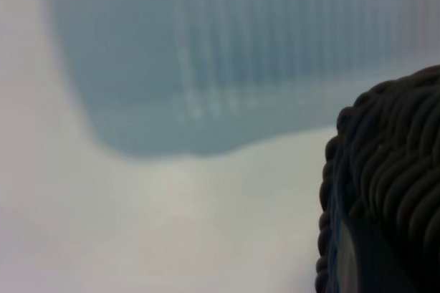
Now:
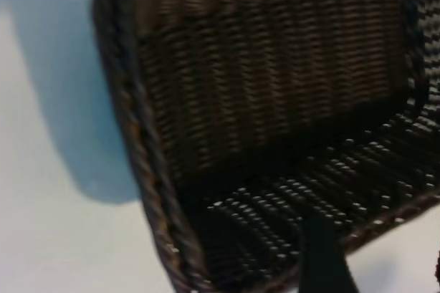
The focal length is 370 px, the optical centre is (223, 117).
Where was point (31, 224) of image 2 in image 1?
[151, 187]
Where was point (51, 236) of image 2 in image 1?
[162, 204]
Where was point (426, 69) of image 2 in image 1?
out of view
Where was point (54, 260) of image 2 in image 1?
[156, 226]
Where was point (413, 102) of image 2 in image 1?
out of view
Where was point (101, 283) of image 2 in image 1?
[183, 260]
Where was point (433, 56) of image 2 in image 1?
out of view
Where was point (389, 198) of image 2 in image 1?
out of view
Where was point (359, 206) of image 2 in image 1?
out of view
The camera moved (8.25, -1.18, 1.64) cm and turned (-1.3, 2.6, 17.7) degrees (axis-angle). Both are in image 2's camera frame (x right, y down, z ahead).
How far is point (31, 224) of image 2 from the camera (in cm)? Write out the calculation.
In image 1: (151, 187)
Lens distortion: small
Without the rotation = (151, 187) rotated by (1.3, -2.6, -17.7) degrees = (158, 200)
Disparity in x = 158 − 31 = 127 px
Pixels from centre = 158 − 223 = -65 px
Depth = (focal length × move right − pixels from centre × move ahead) / disparity = (370 × 8.25 − (-65) × 1.64) / 127 = (3052.5 − (-106.6)) / 127 = 3159.1 / 127 = 24.9 cm
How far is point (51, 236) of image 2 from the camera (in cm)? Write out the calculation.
In image 1: (162, 204)
Lens distortion: small
Without the rotation = (162, 204) rotated by (1.3, -2.6, -17.7) degrees = (173, 213)
Disparity in x = 173 − 51 = 122 px
Pixels from centre = 173 − 223 = -50 px
Depth = (focal length × move right − pixels from centre × move ahead) / disparity = (370 × 8.25 − (-50) × 1.64) / 122 = (3052.5 − (-82)) / 122 = 3134.5 / 122 = 25.7 cm
